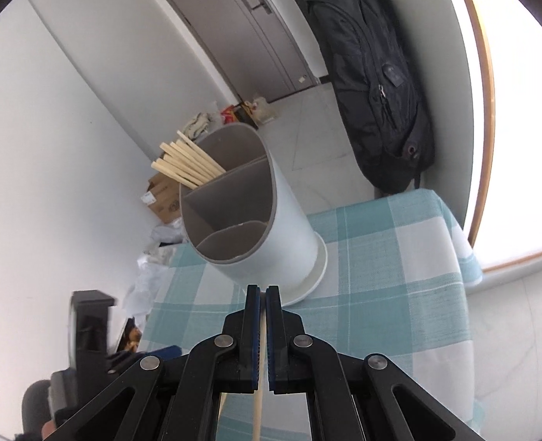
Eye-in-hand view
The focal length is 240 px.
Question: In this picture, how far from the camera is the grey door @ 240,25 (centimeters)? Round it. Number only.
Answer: 170

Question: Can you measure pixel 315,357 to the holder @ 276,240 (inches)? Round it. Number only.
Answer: 5

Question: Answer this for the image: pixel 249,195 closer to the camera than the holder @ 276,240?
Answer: nope

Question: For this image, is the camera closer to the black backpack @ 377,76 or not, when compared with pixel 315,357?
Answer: nope

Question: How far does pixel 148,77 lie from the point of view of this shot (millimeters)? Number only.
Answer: 1341

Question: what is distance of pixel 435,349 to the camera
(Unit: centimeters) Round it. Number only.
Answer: 15

